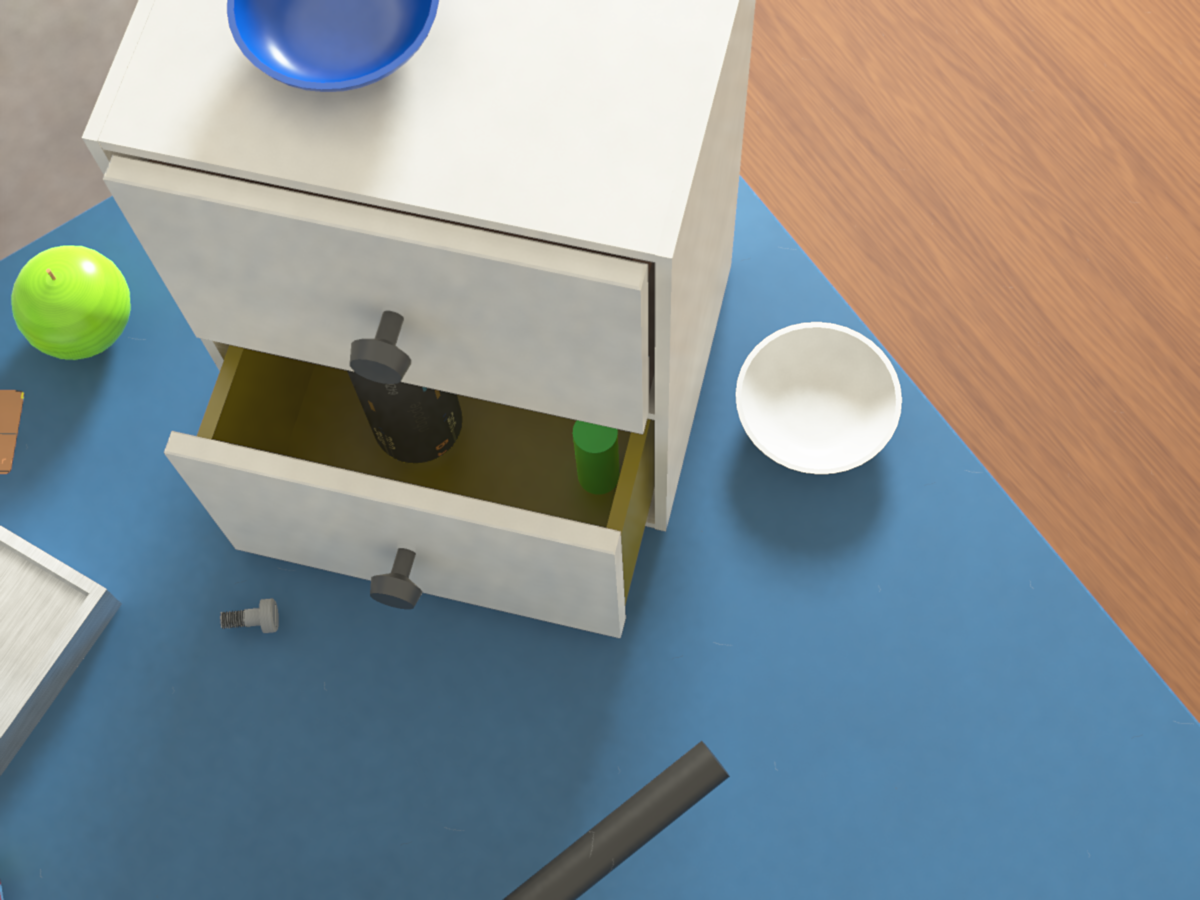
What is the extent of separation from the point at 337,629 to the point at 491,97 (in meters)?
0.377

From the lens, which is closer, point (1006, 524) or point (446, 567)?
point (446, 567)

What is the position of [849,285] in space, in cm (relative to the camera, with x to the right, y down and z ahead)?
(27.7, -18.3, 185.2)

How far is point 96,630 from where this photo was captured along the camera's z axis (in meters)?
0.945

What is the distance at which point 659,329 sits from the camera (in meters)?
0.717

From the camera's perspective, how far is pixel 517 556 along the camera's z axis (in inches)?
32.86

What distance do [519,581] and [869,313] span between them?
3.426 feet

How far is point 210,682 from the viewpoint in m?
0.940

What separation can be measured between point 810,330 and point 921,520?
12.9 centimetres

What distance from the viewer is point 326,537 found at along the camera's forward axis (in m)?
0.889

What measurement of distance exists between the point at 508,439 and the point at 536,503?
0.044m

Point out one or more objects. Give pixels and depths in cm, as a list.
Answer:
- cylinder (596, 456): 90.8 cm

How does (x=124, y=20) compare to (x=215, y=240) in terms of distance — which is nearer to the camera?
(x=215, y=240)

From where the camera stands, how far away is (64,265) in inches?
38.23

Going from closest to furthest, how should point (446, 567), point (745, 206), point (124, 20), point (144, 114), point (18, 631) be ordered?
point (144, 114) → point (446, 567) → point (18, 631) → point (745, 206) → point (124, 20)

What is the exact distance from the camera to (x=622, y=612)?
2.985 feet

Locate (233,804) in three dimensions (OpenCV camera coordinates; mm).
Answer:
(-201, 195, 915)

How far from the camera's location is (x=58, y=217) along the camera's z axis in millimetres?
1444
